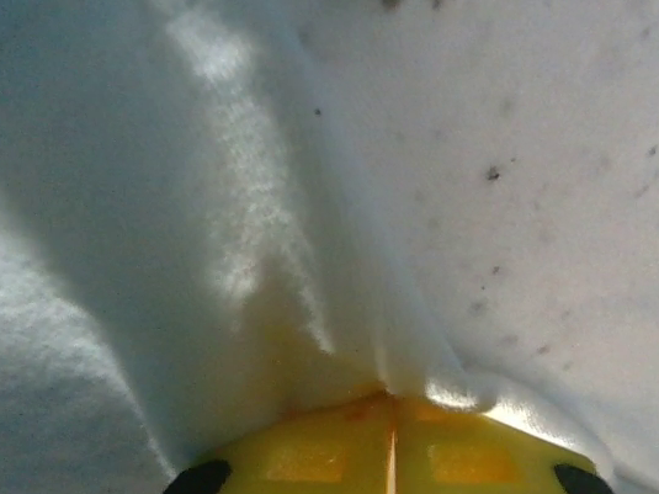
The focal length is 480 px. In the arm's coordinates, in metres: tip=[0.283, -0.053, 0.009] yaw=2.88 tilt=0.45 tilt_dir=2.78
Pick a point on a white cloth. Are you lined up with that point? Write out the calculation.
White cloth: at (553, 107)
Where the gripper would land: (388, 409)
Offset right in the image: about 0.029 m
Offset up in the image: about 0.055 m
Image right, in the arm's axes = (cos(yaw), sin(yaw)) = (cos(2.88), sin(2.88)) = (-0.966, 0.259)
Image up, in the arm's axes = (-sin(yaw), cos(yaw)) = (-0.259, -0.966)
Move = offset right * image right + offset up * image up = 0.029 * (-0.966, 0.259) + 0.055 * (-0.259, -0.966) = (-0.042, -0.046) m
New position = tip + move = (0.283, -0.053) + (-0.042, -0.046) = (0.241, -0.099) m
Distance to move = sqrt((-0.042)^2 + (-0.046)^2) = 0.062 m
Lined up (within 0.02 m)? 0.062 >= 0.02, so no
